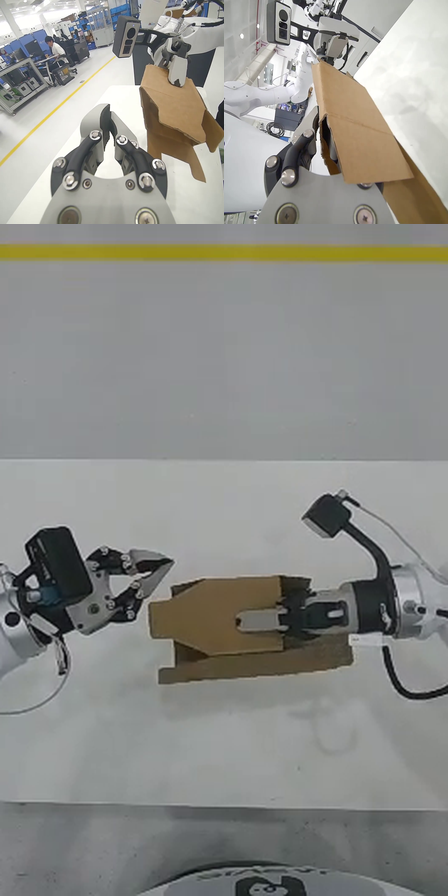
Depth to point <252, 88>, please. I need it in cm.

38.3

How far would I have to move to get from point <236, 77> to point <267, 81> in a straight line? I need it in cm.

153.3

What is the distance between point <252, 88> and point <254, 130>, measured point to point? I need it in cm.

19.4

